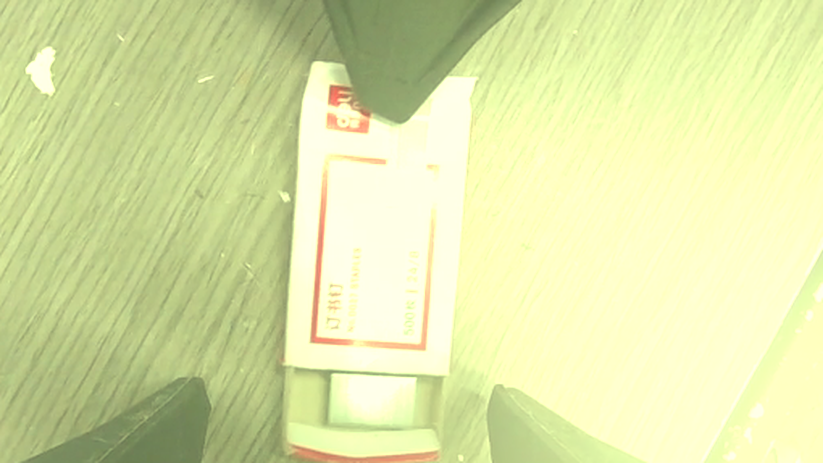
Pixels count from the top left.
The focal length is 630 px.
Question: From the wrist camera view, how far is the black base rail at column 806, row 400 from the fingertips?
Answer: Around 4.9 in

